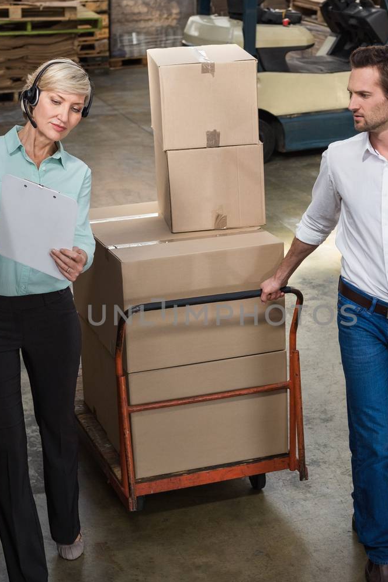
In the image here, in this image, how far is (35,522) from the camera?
3.56 meters

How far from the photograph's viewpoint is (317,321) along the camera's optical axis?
6183 mm

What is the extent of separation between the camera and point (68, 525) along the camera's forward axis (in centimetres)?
386

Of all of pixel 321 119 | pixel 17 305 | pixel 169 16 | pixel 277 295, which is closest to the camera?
pixel 17 305

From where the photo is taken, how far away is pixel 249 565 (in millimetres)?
3894

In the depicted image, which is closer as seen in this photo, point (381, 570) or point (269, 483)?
point (381, 570)

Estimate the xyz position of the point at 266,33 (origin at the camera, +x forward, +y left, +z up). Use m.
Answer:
(9.41, -0.68, 2.42)

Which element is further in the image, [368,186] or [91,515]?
[91,515]

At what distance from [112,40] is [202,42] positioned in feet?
16.1

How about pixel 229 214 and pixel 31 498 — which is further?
pixel 229 214

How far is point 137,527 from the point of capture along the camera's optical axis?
4159 millimetres

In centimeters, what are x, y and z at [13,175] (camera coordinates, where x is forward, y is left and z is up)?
(312, 56, 36)

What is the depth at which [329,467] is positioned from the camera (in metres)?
4.59

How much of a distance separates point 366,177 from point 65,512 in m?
1.70

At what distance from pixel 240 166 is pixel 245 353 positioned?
0.79m

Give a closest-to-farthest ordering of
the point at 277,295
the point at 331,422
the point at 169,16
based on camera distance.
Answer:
the point at 277,295 < the point at 331,422 < the point at 169,16

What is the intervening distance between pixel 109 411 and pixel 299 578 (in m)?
1.12

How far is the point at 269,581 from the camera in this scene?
380 centimetres

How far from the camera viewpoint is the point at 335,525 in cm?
414

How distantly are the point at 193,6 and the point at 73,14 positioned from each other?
297 centimetres

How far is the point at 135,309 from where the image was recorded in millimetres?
3846

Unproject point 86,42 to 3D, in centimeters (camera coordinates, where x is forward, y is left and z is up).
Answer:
(1400, 150, 346)

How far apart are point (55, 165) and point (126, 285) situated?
2.32 ft
